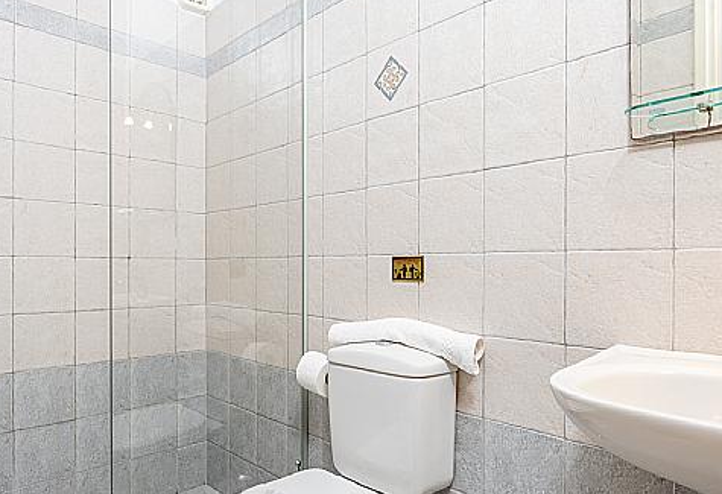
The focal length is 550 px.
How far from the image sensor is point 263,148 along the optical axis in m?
1.90

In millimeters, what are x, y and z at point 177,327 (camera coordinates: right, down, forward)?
(-566, 248, 1644)

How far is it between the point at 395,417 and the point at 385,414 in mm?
35

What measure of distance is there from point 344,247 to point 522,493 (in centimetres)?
88

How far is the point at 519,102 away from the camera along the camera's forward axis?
1.35 metres

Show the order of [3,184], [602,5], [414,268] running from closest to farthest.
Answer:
[602,5] < [414,268] < [3,184]

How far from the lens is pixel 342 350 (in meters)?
1.55

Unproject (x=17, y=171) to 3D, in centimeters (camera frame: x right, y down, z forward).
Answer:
(-121, -27, 188)

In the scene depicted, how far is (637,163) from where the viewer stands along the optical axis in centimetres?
116

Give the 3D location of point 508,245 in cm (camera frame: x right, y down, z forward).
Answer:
(36, 0, 136)

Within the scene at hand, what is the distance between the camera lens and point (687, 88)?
110 cm

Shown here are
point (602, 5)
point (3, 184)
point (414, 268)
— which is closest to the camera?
point (602, 5)

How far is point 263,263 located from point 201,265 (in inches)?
9.0

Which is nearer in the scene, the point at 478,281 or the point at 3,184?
the point at 478,281

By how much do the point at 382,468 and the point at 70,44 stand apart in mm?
1862

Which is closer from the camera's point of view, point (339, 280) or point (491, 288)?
point (491, 288)

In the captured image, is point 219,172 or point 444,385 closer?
point 444,385

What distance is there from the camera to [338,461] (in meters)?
1.54

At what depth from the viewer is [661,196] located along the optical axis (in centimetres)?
113

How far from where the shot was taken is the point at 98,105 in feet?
6.80

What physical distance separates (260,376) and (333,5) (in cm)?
127

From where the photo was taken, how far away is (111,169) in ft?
5.09

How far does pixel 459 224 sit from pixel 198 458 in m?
1.08
